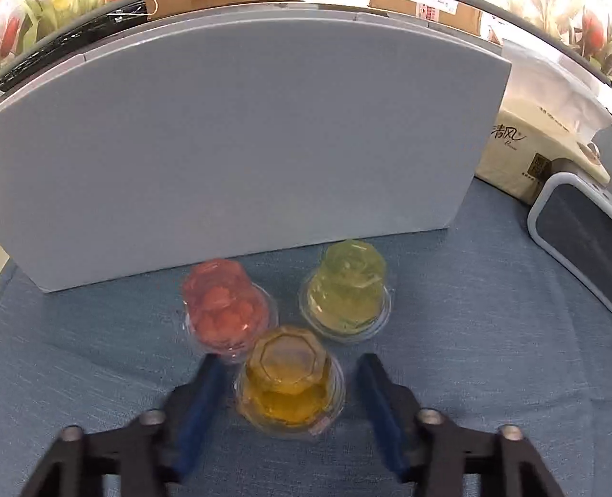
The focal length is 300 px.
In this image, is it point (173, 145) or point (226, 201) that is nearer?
point (173, 145)

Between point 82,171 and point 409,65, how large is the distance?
0.468 feet

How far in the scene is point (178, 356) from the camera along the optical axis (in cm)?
12.3

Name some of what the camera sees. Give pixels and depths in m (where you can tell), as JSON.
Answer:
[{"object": "speaker", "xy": [594, 252]}, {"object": "white board", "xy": [221, 162], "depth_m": 0.117}]

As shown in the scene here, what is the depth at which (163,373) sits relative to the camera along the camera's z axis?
116 mm

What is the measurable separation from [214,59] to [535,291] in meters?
0.220

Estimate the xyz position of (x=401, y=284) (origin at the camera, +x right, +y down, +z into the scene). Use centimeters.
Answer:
(5.3, 1.9, 15.5)

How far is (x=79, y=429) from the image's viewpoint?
0.175 ft

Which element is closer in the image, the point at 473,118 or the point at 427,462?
the point at 427,462

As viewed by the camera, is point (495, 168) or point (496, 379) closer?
point (496, 379)

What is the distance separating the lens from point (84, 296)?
0.463ft

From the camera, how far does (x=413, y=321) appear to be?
140 mm

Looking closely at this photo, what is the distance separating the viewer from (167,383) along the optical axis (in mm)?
113

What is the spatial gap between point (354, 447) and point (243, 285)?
8.3cm

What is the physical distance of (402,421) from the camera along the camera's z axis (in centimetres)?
7.1

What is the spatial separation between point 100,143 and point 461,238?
0.692 ft

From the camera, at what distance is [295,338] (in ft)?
0.334

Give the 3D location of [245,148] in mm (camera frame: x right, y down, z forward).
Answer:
(-24, -42, 115)
